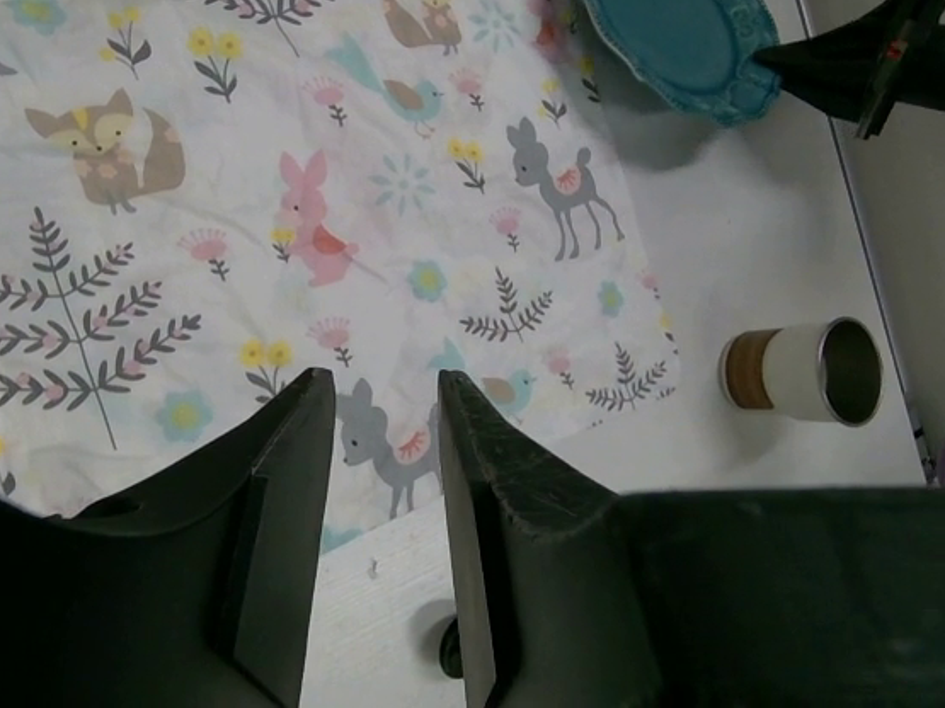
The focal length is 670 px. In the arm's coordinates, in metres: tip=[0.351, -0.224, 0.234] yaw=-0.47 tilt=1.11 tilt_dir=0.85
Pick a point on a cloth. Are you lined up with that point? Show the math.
Cloth: at (208, 167)
Where the gripper would land if it went straight down: (209, 403)
Error right in the image ≈ -0.007 m
Error up in the image ≈ 0.123 m
Image right, in the arm's axes = (cos(yaw), sin(yaw)) = (cos(-0.47), sin(-0.47)) = (0.892, -0.453)
Image up, in the arm's axes = (-sin(yaw), cos(yaw)) = (0.453, 0.892)
Move = error right × image right + error up × image up = -0.007 × (0.892, -0.453) + 0.123 × (0.453, 0.892) = (0.049, 0.113) m
Target = tip + move = (0.351, -0.224) + (0.049, 0.113) = (0.400, -0.111) m
Length of the move = √(0.049² + 0.113²) = 0.123 m
Lined up (within 0.02 m)? 0.123 ≥ 0.02, so no
